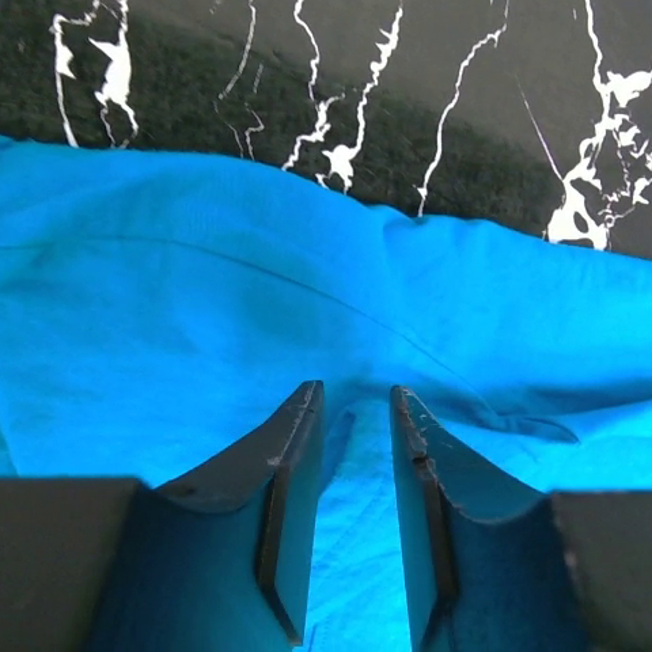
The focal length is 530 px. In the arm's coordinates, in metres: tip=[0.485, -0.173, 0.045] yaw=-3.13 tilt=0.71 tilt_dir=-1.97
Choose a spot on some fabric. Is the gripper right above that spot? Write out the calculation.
Fabric: at (131, 306)
Going straight down, the gripper lands at: (341, 383)
Offset right in the picture ≈ -0.057 m
Offset up in the picture ≈ 0.027 m
Picture right, in the arm's axes = (cos(yaw), sin(yaw)) = (cos(-3.13), sin(-3.13)) = (-1.000, -0.012)
Picture up, in the arm's axes = (-sin(yaw), cos(yaw)) = (0.012, -1.000)
Move = offset right × picture right + offset up × picture up = -0.057 × (-1.000, -0.012) + 0.027 × (0.012, -1.000) = (0.057, -0.026) m
New position = tip + move = (0.485, -0.173) + (0.057, -0.026) = (0.542, -0.199) m
Distance to move = √(0.057² + (-0.026)²) = 0.063 m
Lined up (within 0.02 m)? 0.063 ≥ 0.02, so no
